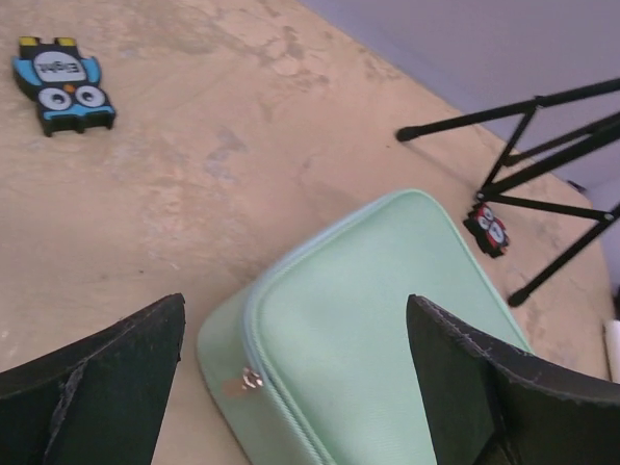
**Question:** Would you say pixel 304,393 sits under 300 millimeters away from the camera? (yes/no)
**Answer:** Yes.

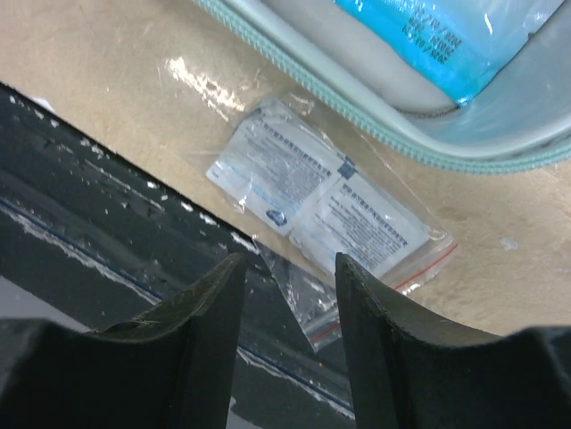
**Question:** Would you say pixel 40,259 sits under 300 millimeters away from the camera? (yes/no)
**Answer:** Yes.

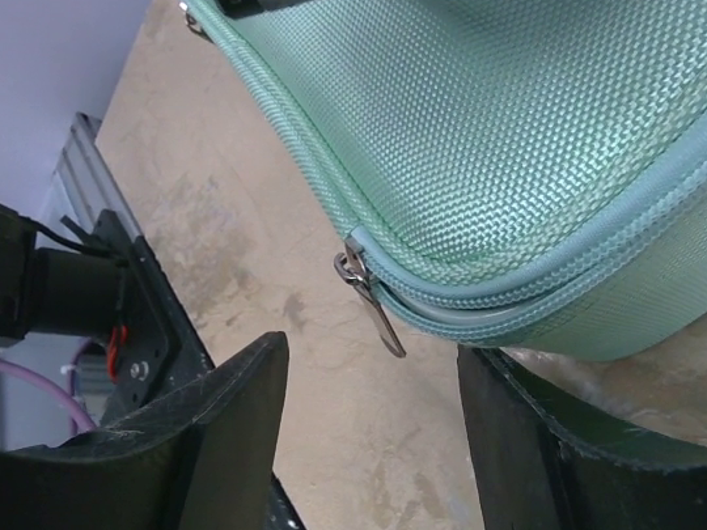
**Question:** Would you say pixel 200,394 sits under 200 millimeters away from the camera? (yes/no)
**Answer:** Yes.

